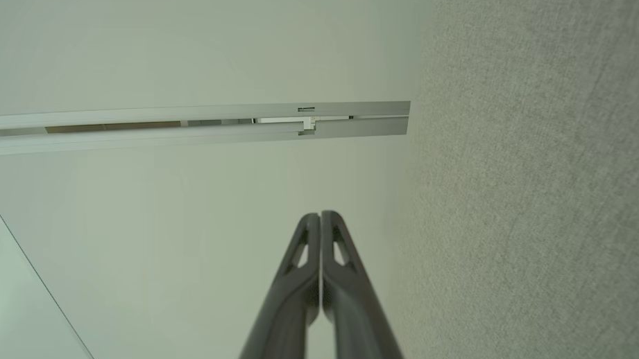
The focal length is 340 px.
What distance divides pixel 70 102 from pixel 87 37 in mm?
148

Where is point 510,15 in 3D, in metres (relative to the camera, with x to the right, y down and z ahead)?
(0.114, -0.098, 0.208)

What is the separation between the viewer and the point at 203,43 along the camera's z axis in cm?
65.6

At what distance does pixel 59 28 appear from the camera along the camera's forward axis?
0.626 m

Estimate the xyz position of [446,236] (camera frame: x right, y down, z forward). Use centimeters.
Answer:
(10.9, 4.9, 29.4)

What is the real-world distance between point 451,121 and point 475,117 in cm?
3.9

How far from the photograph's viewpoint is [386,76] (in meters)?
0.702

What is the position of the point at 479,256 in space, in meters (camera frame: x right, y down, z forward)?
(0.114, 0.055, 0.244)

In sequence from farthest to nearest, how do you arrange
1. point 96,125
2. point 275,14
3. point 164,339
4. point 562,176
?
point 164,339 → point 96,125 → point 275,14 → point 562,176

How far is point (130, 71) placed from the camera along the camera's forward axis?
67.3 centimetres

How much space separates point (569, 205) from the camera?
0.544 feet

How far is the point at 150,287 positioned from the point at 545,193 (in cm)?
103.2

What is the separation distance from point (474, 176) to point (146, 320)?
110.5 cm

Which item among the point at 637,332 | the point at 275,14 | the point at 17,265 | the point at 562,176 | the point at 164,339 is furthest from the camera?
the point at 164,339

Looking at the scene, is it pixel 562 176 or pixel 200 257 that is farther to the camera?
pixel 200 257

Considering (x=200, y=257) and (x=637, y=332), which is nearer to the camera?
(x=637, y=332)

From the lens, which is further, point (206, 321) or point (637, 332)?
point (206, 321)

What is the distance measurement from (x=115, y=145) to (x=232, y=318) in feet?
2.037

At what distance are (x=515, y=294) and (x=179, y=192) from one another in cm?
75.8

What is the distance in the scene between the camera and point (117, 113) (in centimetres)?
71.0

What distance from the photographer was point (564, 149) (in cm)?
16.9

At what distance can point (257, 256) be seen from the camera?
92.3 cm

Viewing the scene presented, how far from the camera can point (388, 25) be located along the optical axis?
65.6 cm
